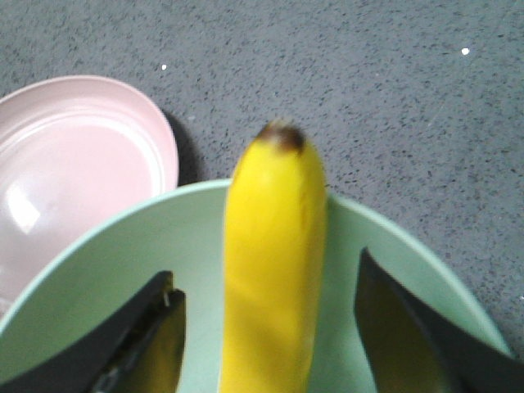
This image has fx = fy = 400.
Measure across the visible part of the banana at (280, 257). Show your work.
Real size ≈ 3.8 cm
Edge pixels: (224, 256), (323, 259)
Size in pixels = √((323 - 224)² + (259 - 256)²) = 99 px
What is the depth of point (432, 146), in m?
0.28
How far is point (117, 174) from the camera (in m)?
0.30
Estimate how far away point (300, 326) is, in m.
0.16
